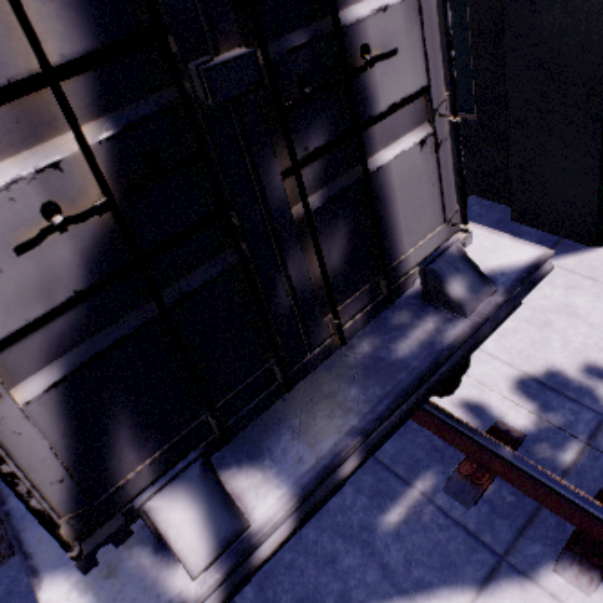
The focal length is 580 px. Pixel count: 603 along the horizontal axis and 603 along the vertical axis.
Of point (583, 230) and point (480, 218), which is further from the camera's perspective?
point (480, 218)

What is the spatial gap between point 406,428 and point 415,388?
1719mm

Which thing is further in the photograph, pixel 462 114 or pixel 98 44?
pixel 462 114

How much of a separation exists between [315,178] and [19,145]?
4.03 feet

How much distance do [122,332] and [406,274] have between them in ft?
5.30

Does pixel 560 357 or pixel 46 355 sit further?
pixel 560 357

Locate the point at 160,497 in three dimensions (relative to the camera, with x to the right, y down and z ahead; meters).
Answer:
(-0.53, 0.73, 2.41)

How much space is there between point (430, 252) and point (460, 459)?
162cm

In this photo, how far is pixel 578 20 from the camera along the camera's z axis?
4088 millimetres

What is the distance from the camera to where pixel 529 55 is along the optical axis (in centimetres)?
458

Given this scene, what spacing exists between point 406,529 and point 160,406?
2.11 m

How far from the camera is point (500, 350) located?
471cm

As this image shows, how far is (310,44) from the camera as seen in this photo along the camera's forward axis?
2.22 m

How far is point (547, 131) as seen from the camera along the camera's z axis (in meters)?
4.91

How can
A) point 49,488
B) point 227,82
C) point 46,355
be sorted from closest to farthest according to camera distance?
point 227,82, point 46,355, point 49,488

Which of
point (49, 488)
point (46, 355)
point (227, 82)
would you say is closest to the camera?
point (227, 82)

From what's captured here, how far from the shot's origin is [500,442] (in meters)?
3.89

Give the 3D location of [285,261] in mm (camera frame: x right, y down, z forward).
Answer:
(-63, -196, 2596)

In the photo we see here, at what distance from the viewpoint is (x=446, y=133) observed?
117 inches

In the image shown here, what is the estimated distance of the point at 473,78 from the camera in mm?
5421

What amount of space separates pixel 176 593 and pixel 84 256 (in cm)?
130

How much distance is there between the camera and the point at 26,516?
110 inches

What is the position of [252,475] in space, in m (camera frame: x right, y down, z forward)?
(-0.20, 0.72, 2.65)
